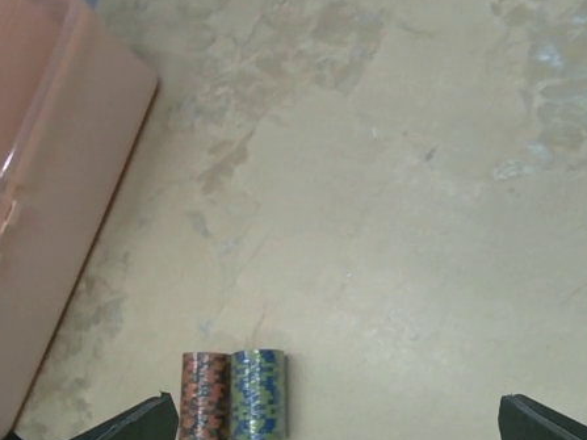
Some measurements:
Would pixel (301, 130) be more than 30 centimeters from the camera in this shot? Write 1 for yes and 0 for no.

1

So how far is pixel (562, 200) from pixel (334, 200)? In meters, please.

0.174 meters

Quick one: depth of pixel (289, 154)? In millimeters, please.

497 millimeters

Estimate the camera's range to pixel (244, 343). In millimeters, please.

464 millimeters

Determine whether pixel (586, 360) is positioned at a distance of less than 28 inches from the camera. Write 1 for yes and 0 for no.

1

